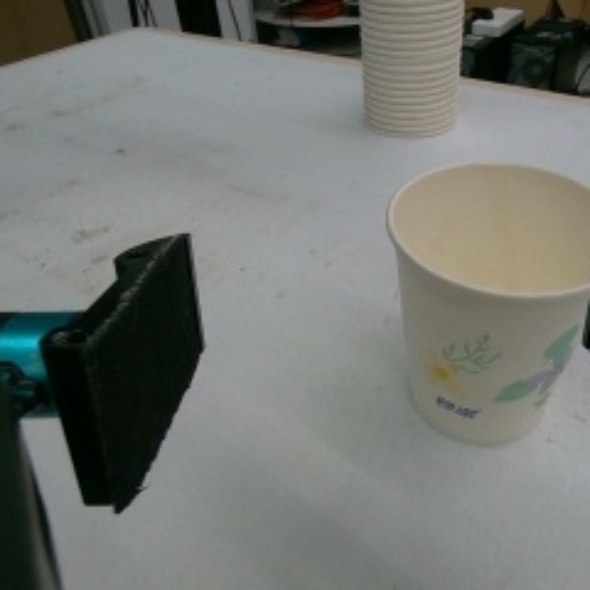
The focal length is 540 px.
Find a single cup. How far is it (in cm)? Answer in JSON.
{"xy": [500, 318], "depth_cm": 14.4}
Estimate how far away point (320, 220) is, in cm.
31.3
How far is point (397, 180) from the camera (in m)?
0.345
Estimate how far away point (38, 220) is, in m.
0.329
